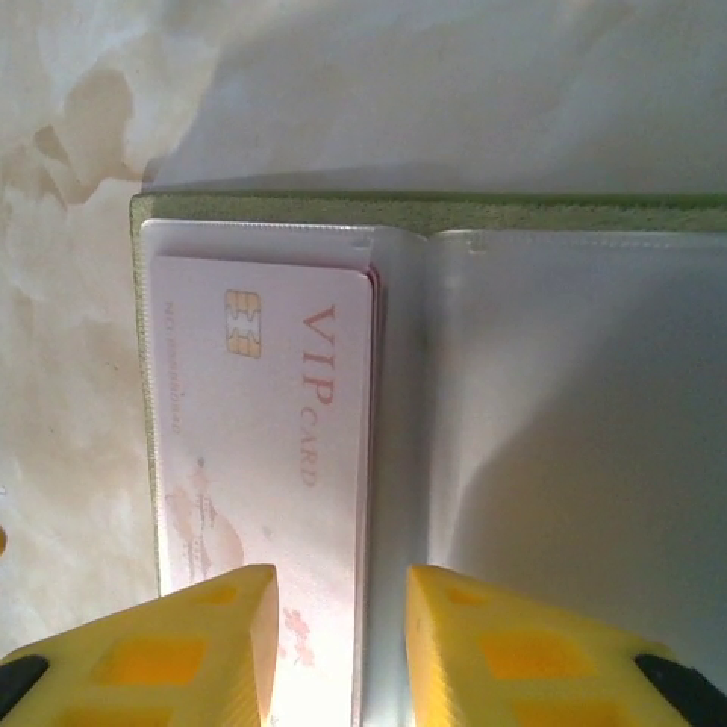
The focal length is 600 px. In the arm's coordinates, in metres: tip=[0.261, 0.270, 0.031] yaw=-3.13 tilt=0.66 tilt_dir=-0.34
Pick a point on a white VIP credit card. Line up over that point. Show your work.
White VIP credit card: at (264, 441)
Where the gripper would land: (378, 566)
Error right in the image ≈ -0.024 m
Error up in the image ≈ 0.017 m
Image right, in the arm's axes = (cos(yaw), sin(yaw)) = (cos(-3.13), sin(-3.13)) = (-1.000, -0.012)
Image up, in the arm's axes = (-sin(yaw), cos(yaw)) = (0.012, -1.000)
Move = error right × image right + error up × image up = -0.024 × (-1.000, -0.012) + 0.017 × (0.012, -1.000) = (0.024, -0.017) m
Target = tip + move = (0.261, 0.270) + (0.024, -0.017) = (0.285, 0.253) m
Distance to move = √(0.024² + (-0.017)²) = 0.029 m
Already lined up (within 0.02 m)? 0.029 ≥ 0.02, so no
